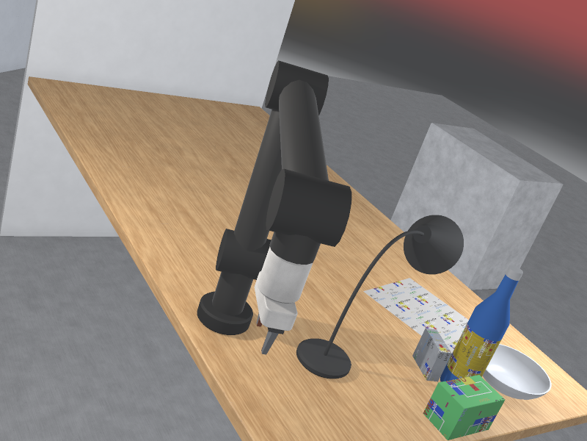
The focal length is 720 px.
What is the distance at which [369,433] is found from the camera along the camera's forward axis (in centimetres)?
132.0

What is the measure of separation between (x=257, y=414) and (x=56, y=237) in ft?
5.762

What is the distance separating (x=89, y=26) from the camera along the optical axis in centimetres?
242.4

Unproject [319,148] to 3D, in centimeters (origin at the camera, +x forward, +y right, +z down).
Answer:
(107.3, 3.9, -10.8)

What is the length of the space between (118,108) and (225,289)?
46.96 inches

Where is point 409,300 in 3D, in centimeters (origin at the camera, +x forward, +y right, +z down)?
(183.5, 29.8, 20.6)

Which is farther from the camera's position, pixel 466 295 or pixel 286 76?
pixel 466 295

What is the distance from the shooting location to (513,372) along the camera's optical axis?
1660 millimetres

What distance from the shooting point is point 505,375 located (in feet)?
5.399

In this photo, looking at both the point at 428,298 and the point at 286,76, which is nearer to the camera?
the point at 286,76

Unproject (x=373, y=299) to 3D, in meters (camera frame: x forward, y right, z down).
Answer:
(1.781, 0.200, 0.196)

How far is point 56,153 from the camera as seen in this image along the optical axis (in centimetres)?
260.3

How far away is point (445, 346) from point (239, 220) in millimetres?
526

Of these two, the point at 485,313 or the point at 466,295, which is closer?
the point at 485,313

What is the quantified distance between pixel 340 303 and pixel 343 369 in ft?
0.939

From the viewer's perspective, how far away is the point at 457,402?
53.29 inches

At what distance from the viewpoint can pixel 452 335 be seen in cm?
174.4

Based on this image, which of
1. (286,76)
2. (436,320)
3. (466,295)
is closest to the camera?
(286,76)

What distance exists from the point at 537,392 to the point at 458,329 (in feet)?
0.842

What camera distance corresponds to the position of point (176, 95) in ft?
8.935

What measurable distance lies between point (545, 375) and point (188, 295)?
82.2 cm

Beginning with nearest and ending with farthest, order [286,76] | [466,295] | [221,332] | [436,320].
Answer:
[286,76] < [221,332] < [436,320] < [466,295]

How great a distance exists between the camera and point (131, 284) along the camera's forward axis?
2.647 meters
